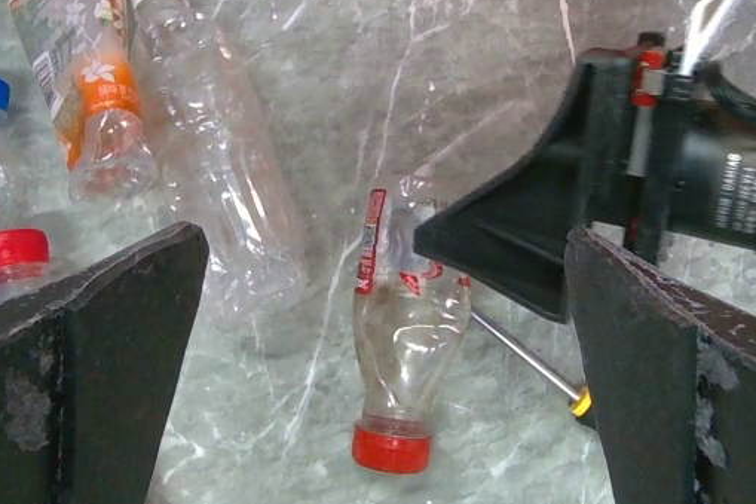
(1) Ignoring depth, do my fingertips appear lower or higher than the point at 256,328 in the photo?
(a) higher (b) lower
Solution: (a)
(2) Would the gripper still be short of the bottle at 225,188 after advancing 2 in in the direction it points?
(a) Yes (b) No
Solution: (a)
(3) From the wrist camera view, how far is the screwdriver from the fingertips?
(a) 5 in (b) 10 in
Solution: (b)
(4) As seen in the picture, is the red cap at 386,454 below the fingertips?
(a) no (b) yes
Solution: (b)
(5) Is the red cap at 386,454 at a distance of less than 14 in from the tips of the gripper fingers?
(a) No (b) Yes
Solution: (b)
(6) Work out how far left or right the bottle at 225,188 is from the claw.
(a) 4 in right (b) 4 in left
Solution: (b)
